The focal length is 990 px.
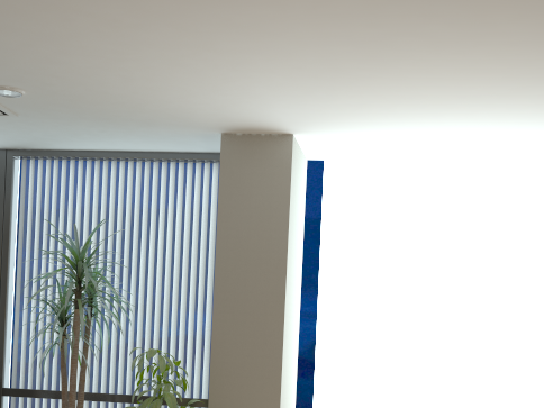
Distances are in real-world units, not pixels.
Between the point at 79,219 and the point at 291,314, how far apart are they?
233cm

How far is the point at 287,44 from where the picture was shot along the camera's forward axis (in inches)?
233

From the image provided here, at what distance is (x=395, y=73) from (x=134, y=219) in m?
3.76

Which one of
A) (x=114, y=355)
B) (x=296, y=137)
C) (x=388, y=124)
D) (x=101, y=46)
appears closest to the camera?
(x=101, y=46)

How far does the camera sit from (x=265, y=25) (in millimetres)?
5602

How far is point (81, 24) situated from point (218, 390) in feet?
11.5

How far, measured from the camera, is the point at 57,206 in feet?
31.4

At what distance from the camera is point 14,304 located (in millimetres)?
9477

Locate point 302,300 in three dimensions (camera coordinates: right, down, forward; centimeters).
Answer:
(110, 343, 3510)

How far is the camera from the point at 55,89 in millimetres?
7201

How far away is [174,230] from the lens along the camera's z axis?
9358 mm

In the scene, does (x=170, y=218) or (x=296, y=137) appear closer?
(x=296, y=137)

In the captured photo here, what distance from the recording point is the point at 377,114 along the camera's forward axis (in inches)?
295

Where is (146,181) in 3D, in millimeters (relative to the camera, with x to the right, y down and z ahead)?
(-1177, -201, 9417)

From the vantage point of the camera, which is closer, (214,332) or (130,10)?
(130,10)

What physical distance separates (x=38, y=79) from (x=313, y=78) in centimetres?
189

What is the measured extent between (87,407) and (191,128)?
2.88 meters

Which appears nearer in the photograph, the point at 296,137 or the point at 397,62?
the point at 397,62

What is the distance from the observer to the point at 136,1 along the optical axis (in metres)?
5.32

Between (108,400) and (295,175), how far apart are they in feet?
8.99

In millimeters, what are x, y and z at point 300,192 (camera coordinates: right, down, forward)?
(254, -91, 8934)

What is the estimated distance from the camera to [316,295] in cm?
3516

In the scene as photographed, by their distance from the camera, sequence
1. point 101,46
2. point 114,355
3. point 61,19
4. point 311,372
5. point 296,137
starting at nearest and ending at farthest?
point 61,19 < point 101,46 < point 296,137 < point 114,355 < point 311,372
